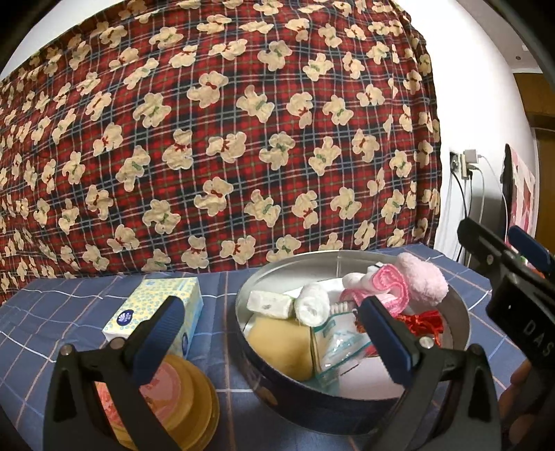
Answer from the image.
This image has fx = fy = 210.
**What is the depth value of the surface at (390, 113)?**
Approximately 39.0 cm

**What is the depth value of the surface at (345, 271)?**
Approximately 34.1 cm

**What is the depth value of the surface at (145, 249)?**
Approximately 38.1 cm

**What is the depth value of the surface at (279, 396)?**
Approximately 12.4 cm

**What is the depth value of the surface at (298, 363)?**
Approximately 15.2 cm

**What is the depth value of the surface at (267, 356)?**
Approximately 15.8 cm

